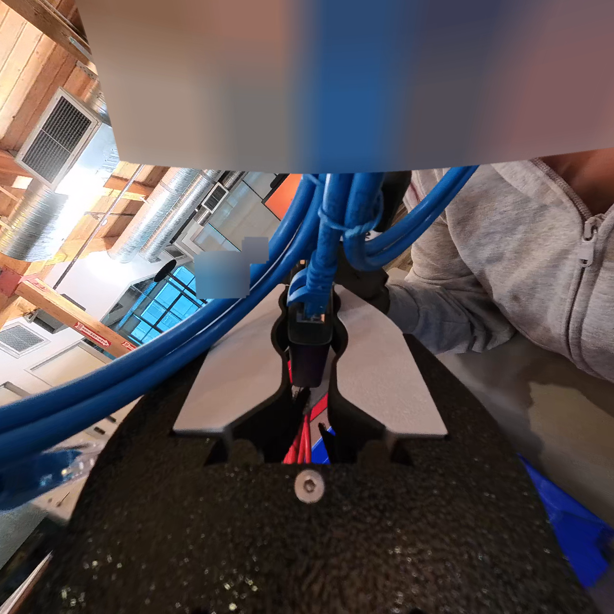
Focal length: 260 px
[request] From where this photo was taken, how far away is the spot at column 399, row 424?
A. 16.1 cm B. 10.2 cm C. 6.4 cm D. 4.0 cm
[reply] C
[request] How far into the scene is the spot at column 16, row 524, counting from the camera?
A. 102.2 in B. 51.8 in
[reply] A
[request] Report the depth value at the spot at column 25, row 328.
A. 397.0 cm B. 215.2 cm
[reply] A
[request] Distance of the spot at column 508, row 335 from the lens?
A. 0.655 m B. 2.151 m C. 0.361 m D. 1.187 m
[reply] C
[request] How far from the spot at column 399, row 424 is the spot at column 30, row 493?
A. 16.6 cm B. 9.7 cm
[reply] B
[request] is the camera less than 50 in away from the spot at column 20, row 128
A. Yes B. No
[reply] B
